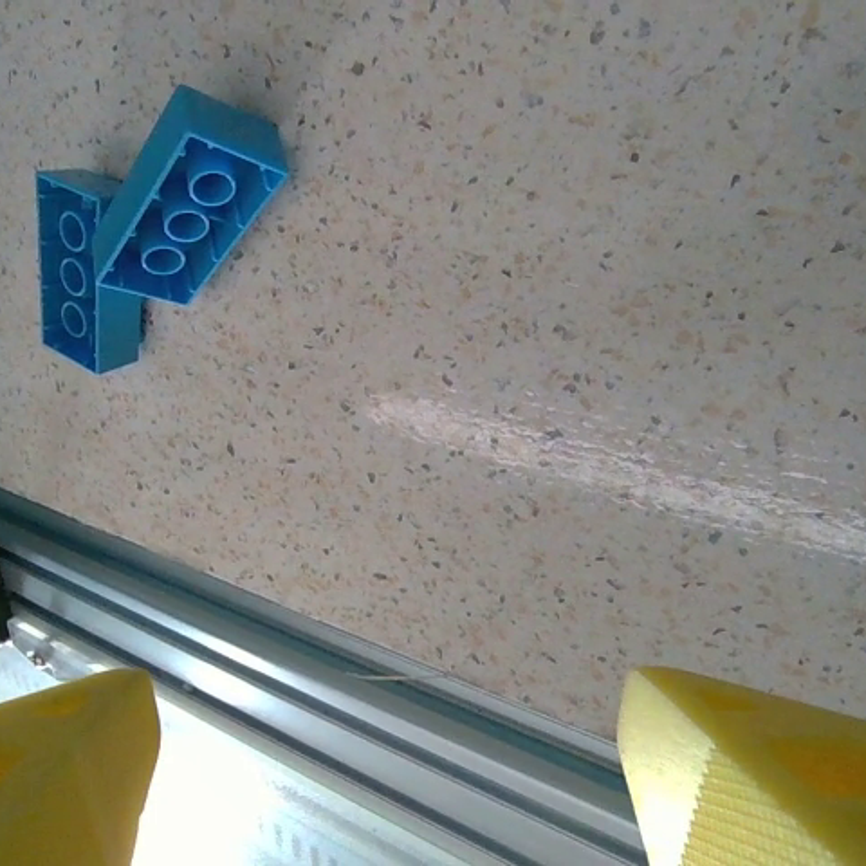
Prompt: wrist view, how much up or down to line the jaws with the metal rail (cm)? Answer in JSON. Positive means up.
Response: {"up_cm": -14.6}

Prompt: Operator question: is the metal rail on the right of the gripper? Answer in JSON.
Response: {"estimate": true}

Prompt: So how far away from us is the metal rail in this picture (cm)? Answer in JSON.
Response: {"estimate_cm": 24.7}

